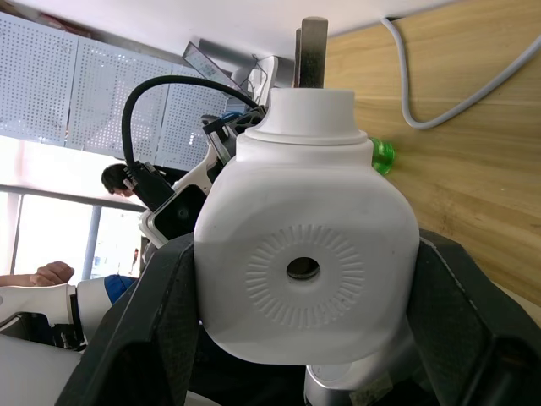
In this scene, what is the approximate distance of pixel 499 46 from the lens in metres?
0.292

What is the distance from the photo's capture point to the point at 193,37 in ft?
3.069

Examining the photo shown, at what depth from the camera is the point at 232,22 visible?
0.665 metres

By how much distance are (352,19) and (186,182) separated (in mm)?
402

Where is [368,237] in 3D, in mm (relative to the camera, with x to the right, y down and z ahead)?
(23, 8, 78)

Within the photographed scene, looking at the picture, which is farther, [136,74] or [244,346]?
[136,74]

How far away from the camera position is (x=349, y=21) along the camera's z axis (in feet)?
1.597

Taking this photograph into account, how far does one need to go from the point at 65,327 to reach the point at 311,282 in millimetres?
321

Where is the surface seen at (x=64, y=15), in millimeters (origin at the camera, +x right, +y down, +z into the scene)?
(-723, -658, 1141)

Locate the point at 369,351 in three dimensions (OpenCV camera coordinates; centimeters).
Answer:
(2.7, 4.1, 9.1)

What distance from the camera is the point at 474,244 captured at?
286 mm

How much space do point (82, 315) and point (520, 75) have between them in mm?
448

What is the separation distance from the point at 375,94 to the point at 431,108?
0.338 feet

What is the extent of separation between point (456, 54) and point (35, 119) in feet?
4.884

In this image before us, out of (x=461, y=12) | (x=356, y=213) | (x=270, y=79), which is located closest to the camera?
(x=356, y=213)

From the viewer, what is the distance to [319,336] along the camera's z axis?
0.089 m

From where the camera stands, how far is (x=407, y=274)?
0.084 metres

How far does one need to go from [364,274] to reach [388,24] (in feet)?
1.464

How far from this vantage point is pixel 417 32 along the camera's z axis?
0.387 metres

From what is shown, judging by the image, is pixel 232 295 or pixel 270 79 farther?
pixel 270 79

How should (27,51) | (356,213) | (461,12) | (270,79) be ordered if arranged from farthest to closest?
(27,51) > (270,79) > (461,12) > (356,213)

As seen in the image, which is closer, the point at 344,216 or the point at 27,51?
the point at 344,216

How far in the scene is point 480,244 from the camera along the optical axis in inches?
11.05
